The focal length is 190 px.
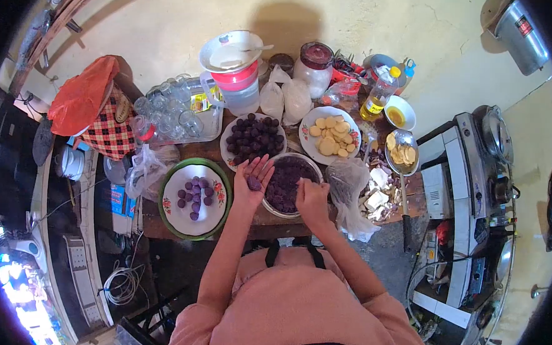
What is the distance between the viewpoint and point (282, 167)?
57.1 centimetres

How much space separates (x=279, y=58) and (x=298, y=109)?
209 millimetres

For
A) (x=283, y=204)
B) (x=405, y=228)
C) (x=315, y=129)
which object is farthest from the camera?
(x=405, y=228)

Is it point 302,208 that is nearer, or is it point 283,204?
point 302,208

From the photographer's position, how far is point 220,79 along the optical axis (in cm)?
46.4

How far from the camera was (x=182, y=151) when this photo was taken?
2.084 ft

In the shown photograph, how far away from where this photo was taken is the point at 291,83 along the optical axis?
0.531m

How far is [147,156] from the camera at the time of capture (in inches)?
19.02

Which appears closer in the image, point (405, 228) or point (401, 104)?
point (401, 104)

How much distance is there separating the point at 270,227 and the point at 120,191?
1.121m

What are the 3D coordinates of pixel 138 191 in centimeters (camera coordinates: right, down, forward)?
(-42.4, 6.0, 47.9)

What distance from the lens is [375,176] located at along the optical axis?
1.871 feet

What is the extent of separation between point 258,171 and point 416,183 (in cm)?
62.3

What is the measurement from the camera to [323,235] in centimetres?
38.1

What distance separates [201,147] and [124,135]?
14.51 inches

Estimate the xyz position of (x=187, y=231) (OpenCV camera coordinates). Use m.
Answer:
(-0.259, 0.173, 0.505)

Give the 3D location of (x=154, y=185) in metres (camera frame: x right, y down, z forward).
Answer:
(-0.403, 0.044, 0.547)

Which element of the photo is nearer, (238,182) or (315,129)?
(238,182)

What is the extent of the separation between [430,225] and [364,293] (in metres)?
1.579

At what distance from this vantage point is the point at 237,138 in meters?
0.602

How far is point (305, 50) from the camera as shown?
49.5 centimetres

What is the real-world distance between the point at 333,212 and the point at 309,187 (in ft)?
0.701

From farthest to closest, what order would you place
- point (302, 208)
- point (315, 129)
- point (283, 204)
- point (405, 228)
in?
point (405, 228) > point (315, 129) > point (283, 204) > point (302, 208)
